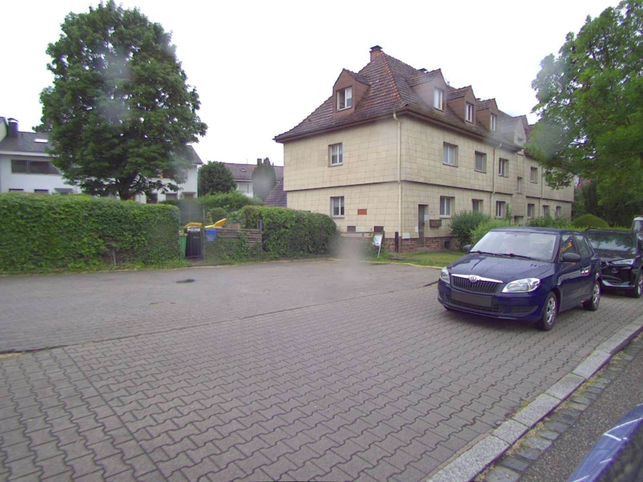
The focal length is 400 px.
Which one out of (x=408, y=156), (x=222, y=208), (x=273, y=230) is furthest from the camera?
(x=222, y=208)

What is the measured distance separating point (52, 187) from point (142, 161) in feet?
61.7

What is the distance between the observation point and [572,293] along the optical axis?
6.45m

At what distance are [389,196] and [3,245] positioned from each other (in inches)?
572

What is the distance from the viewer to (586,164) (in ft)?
46.7

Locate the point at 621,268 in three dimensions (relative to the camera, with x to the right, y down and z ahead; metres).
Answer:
(6.63, 0.58, 9.30)

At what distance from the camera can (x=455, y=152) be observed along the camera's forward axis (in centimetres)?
2164

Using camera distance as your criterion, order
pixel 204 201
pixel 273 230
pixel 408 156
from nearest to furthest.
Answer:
pixel 273 230, pixel 408 156, pixel 204 201

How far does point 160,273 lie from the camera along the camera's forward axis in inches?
429

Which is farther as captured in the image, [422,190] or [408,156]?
[422,190]

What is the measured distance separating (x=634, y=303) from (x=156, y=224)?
40.8 feet

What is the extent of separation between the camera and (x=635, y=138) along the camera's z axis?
12.0 meters

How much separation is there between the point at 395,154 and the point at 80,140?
22.9m

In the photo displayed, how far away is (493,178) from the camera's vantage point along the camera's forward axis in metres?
24.7

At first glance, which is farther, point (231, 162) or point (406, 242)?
point (231, 162)

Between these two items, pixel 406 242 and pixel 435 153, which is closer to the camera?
pixel 406 242

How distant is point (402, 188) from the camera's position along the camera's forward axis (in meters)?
18.1

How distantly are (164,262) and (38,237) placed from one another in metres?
3.48

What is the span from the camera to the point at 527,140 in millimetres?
16878

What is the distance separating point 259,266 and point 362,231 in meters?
6.16

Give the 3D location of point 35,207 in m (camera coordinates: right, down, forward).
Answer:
(-7.70, -0.87, 10.27)

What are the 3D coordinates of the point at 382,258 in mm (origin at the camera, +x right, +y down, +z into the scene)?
(2534, 697, 16881)

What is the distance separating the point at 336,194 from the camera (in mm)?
20910
